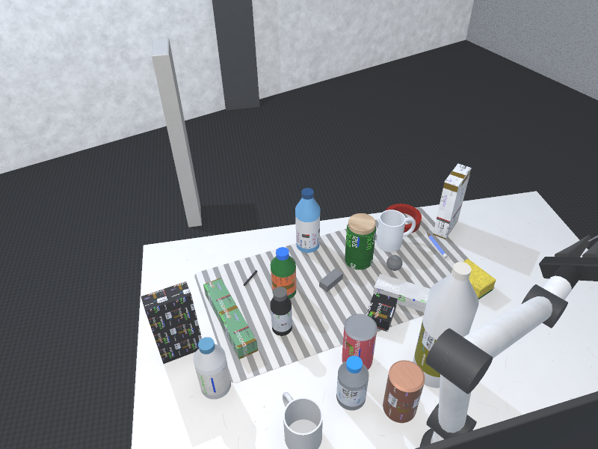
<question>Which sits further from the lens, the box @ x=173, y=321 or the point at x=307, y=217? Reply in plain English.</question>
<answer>It's the point at x=307, y=217.</answer>
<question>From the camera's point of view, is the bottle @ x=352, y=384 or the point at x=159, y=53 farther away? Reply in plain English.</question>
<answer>The point at x=159, y=53, it's more distant.</answer>
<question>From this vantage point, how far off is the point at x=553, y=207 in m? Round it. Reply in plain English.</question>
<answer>Estimated at 2.6m.</answer>
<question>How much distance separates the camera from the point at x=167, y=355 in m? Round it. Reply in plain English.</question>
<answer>Roughly 1.1m from the viewpoint.</answer>
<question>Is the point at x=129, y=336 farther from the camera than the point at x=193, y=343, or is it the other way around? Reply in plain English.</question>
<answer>The farther one is the point at x=129, y=336.</answer>
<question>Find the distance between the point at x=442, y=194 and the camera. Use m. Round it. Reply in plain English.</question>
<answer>The camera is 1.3m from the point at x=442, y=194.</answer>
